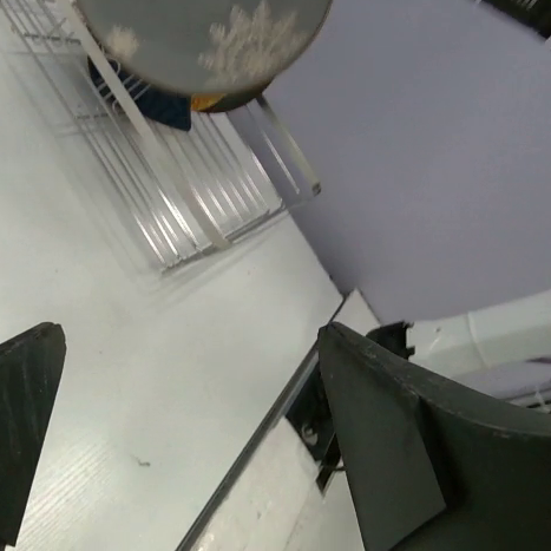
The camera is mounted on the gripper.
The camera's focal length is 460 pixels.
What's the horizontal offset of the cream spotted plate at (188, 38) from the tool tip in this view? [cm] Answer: 0.9 left
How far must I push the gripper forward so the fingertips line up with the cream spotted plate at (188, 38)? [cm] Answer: 29.5
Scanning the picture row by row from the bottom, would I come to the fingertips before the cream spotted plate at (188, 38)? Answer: yes
